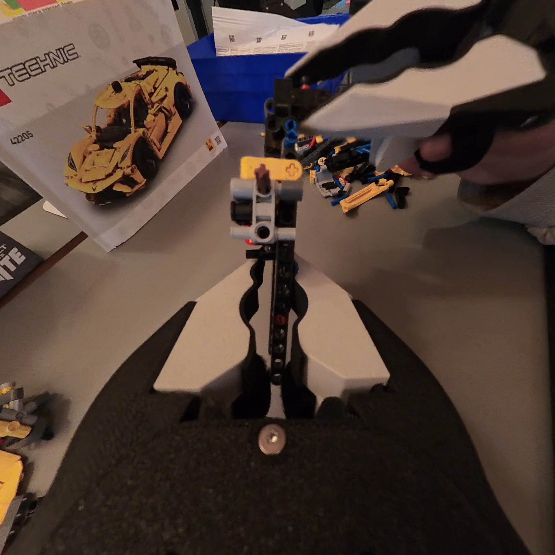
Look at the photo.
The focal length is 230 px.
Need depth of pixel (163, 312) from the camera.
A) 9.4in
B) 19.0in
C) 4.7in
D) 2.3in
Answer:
A)
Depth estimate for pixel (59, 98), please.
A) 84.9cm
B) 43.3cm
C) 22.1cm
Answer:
C)
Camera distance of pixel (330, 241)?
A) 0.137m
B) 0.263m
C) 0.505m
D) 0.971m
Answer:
B)
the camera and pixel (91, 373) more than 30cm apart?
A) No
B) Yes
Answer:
A)
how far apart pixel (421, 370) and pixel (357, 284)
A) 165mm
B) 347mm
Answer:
A)
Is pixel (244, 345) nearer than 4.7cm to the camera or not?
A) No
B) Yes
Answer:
A)
